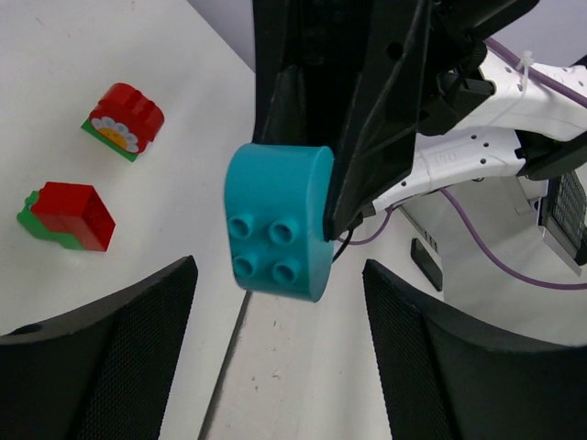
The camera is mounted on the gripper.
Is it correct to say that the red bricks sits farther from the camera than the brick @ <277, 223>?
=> yes
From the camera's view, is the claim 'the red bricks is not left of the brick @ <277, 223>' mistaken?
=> yes
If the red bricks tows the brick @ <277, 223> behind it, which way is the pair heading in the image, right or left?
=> left
